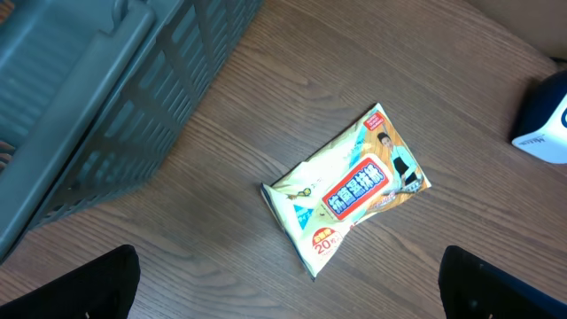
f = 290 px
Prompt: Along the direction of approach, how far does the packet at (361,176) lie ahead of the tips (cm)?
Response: 25.0 centimetres.

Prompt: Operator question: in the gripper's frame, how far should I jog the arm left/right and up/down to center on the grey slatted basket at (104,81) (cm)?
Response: 8.2 centimetres left, 4.7 centimetres up.

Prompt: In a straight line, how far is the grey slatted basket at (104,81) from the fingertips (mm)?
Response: 113 millimetres.

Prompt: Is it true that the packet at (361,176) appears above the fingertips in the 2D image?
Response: Yep.

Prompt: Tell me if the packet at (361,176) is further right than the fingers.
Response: Yep.

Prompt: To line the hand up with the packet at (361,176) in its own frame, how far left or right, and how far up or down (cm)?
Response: 9.8 centimetres right, 10.8 centimetres down.

